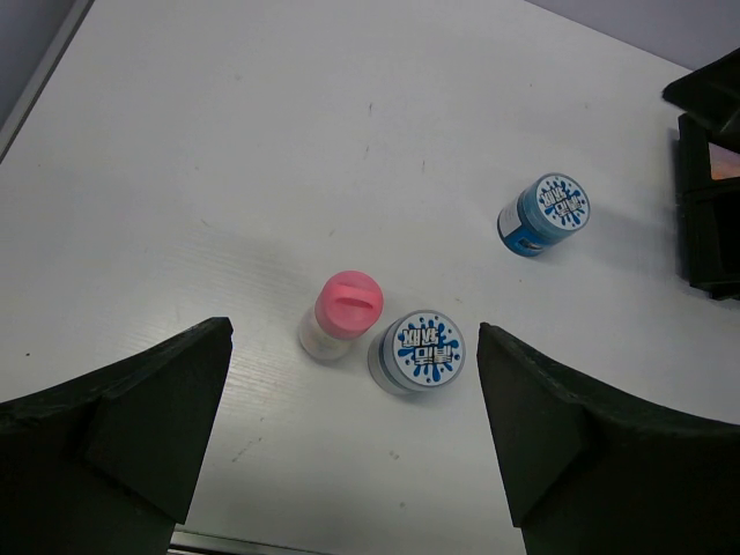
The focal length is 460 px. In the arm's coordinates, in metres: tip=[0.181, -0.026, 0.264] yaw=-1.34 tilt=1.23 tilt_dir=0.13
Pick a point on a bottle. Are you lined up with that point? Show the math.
Bottle: at (341, 311)
Spot straight below the gripper: (280, 397)
Offset right in the image ≈ 0.024 m
Offset up in the image ≈ 0.044 m
Image right, in the arm's axes = (cos(yaw), sin(yaw)) = (cos(-1.34), sin(-1.34)) = (0.229, -0.973)
Image up, in the arm's axes = (-sin(yaw), cos(yaw)) = (0.973, 0.229)
Move = offset right × image right + offset up × image up = 0.024 × (0.229, -0.973) + 0.044 × (0.973, 0.229) = (0.048, -0.013) m
Target = tip + move = (0.181, -0.026) + (0.048, -0.013) = (0.229, -0.039) m
Length of the move = √(0.048² + (-0.013)²) = 0.050 m
Lined up (within 0.02 m)? 0.050 ≥ 0.02, so no
